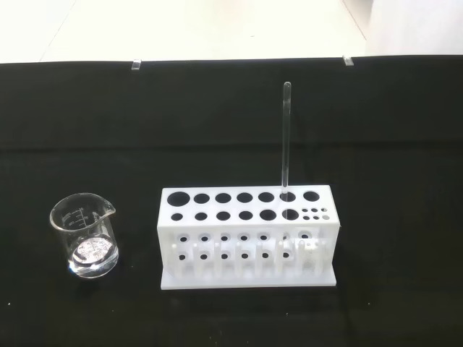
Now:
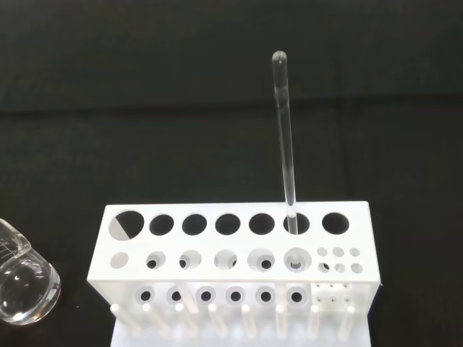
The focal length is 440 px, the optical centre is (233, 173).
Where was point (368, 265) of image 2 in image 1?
[332, 216]
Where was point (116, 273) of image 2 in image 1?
[176, 223]
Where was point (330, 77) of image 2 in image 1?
[297, 130]
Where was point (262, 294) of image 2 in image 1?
[263, 254]
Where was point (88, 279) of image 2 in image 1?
[158, 227]
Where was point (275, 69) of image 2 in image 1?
[285, 90]
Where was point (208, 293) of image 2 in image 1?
[226, 255]
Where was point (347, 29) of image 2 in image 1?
[306, 102]
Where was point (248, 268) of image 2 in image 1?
[260, 219]
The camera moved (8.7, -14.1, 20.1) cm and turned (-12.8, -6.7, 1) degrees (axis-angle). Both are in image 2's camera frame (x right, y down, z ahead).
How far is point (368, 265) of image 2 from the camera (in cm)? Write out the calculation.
Match in image 1: (332, 216)
Lens distortion: small
Without the rotation = (332, 216) rotated by (12.8, 6.7, -1) degrees = (388, 115)
Shift in y = 115 - 265 = -150 px
Pixels from centre = 115 - 173 = -58 px
Depth = (focal length * move down - pixels from centre * move ahead) / shift = (440 * (-14.1) - (-58) * 20.1) / (-150) = (-6204 - (-1165.8)) / (-150) = -5038.2 / (-150) = 33.6 cm
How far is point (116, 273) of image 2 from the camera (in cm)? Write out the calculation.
Match in image 1: (176, 223)
Lens distortion: small
Without the rotation = (176, 223) rotated by (12.8, 6.7, -1) degrees = (228, 125)
Shift in y = 125 - 273 = -148 px
Pixels from centre = 125 - 173 = -48 px
Depth = (focal length * move down - pixels from centre * move ahead) / shift = (440 * (-14.1) - (-48) * 20.1) / (-148) = (-6204 - (-964.8)) / (-148) = -5239.2 / (-148) = 35.4 cm
